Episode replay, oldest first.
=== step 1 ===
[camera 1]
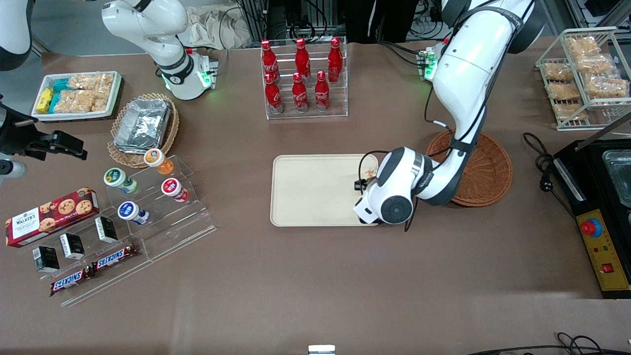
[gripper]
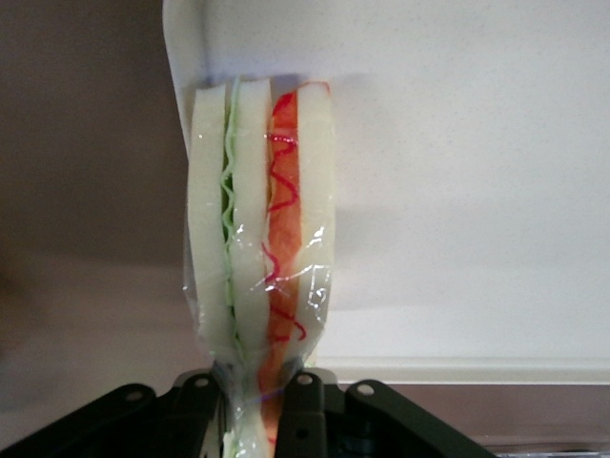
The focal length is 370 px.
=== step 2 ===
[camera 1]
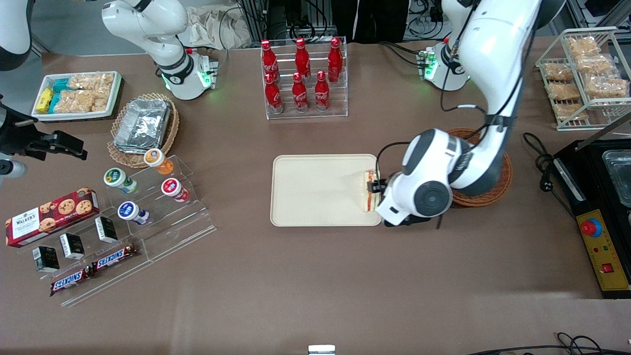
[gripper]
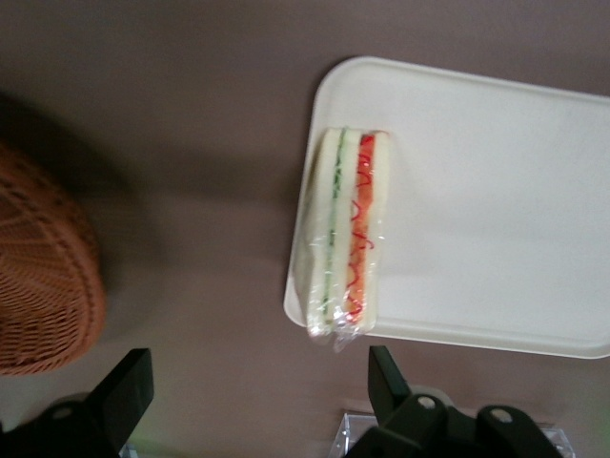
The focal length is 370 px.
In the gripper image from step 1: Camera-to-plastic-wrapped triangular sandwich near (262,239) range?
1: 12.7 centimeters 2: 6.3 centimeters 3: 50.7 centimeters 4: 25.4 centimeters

1

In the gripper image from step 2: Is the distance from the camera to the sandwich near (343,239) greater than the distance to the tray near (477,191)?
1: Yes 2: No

2

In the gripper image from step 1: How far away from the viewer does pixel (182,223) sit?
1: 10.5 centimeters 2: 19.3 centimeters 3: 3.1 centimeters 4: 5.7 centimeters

2

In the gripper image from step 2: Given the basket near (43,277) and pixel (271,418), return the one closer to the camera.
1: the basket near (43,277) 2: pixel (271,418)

1

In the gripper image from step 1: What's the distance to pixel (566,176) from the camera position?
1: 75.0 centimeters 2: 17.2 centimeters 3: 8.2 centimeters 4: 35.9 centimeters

2

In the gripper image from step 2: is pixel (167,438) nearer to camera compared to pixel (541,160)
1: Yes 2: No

2

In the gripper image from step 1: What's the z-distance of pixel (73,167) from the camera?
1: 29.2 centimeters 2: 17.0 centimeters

2

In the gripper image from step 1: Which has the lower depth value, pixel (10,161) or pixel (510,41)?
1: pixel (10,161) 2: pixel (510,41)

2

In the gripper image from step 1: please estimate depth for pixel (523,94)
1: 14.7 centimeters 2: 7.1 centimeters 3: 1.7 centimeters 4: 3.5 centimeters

1

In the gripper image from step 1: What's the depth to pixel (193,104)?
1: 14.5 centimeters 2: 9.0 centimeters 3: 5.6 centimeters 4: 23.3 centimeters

1

